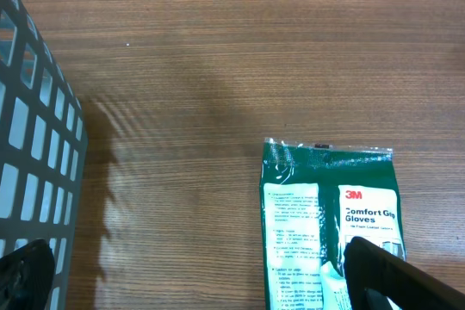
Which way should the camera pan to push the dark grid-walled basket near x=6, y=138 further from the centre of the view, right or left? right
If you ran np.flipud on the photo, which side would the packet near x=330, y=197 appear on, left or right? right
